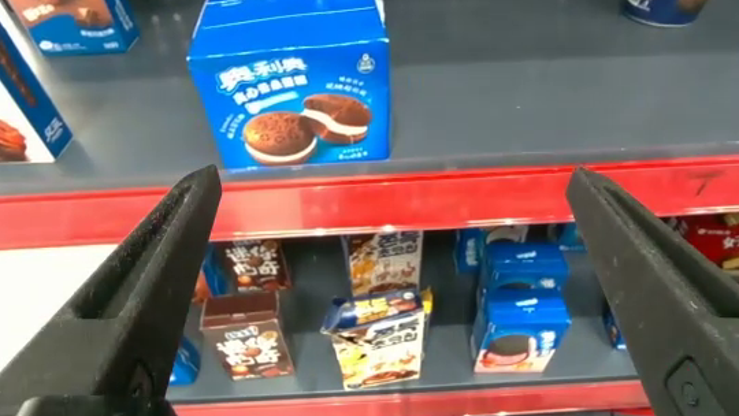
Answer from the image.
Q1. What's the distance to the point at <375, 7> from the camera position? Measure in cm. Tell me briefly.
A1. It's about 25.4 centimetres away.

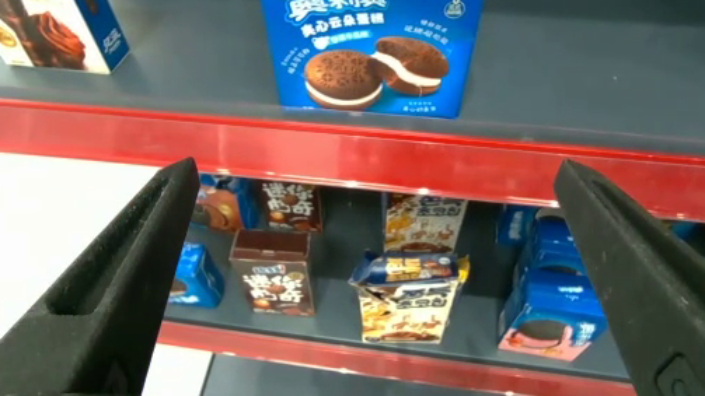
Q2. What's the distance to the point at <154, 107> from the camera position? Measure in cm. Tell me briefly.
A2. It's about 28.3 centimetres away.

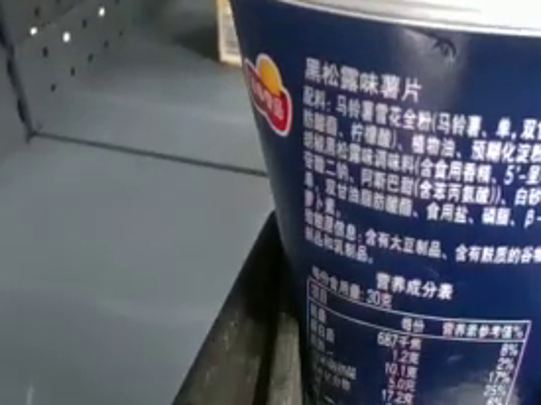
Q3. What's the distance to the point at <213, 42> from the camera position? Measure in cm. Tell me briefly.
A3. It's about 59.0 centimetres away.

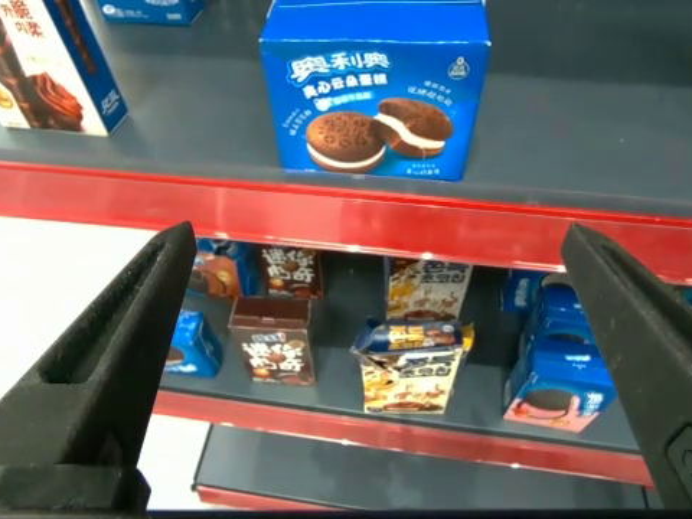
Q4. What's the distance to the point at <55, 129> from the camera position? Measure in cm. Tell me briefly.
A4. It's about 32.2 centimetres away.

